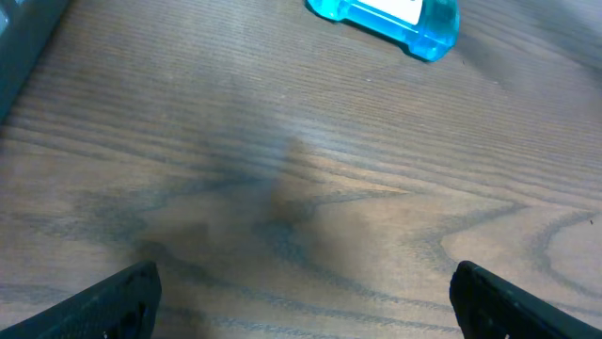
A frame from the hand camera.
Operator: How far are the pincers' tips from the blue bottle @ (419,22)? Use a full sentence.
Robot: The Euclidean distance from the gripper fingertips to the blue bottle @ (419,22) is 24.0 cm.
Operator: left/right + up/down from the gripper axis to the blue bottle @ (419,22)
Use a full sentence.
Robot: In the gripper's own frame, pointing the fingers straight at the blue bottle @ (419,22) calls for a shift of 9.6 cm right and 7.2 cm up.
